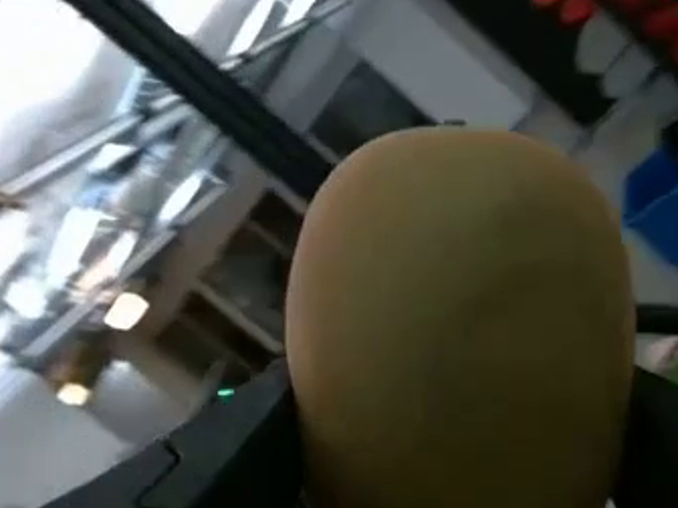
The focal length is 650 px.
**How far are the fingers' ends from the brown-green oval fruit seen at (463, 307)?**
0.031 m

